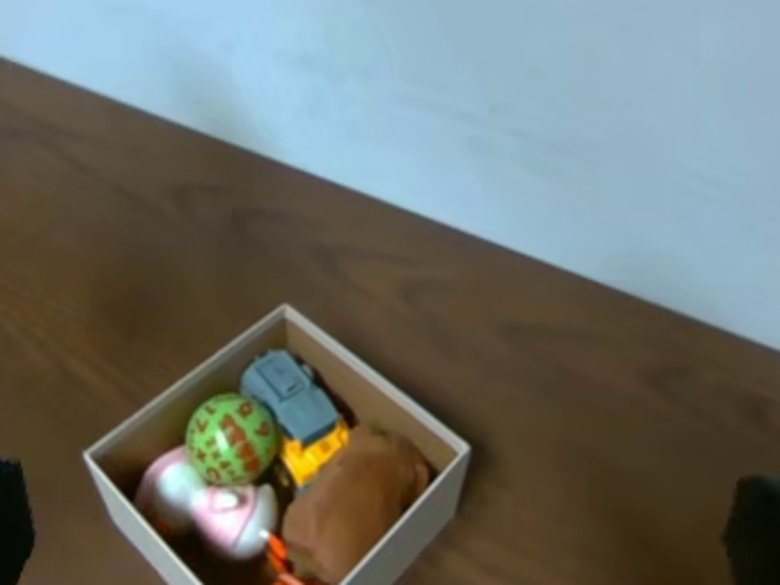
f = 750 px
Operator: Say whether the arm needs to shift left or right to align with the green numbered ball.
Robot: Left
Operator: From the tips of the fingers, how far forward along the approach axis is the green numbered ball, in centimetres?
Robot: 35.0cm
